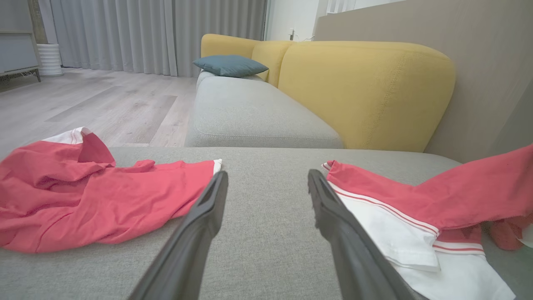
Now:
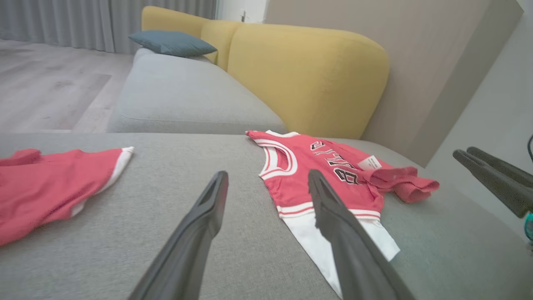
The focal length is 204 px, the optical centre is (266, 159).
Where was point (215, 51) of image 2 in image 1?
[267, 69]
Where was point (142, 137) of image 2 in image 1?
[223, 150]
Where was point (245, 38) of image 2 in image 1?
[297, 56]
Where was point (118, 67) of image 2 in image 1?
[182, 89]
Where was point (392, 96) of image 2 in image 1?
[461, 106]
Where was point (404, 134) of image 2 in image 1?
[477, 146]
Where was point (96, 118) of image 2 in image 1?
[167, 133]
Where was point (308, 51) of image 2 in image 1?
[365, 65]
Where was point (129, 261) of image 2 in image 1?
[238, 253]
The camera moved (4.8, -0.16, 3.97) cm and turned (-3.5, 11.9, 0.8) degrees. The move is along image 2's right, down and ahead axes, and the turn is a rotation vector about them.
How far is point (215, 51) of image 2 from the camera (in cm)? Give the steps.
Match in image 1: (267, 69)
Lens distortion: small
Without the rotation = (267, 69) rotated by (3.5, -11.9, -0.8) degrees = (222, 52)
Disparity in x = 222 - 215 = 7 px, too small to triangulate
Depth ≈ 165.3 cm
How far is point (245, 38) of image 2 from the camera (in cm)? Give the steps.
Match in image 1: (297, 56)
Lens distortion: small
Without the rotation = (297, 56) rotated by (3.5, -11.9, -0.8) degrees = (253, 41)
Disparity in x = 253 - 245 = 8 px, too small to triangulate
Depth ≈ 122.0 cm
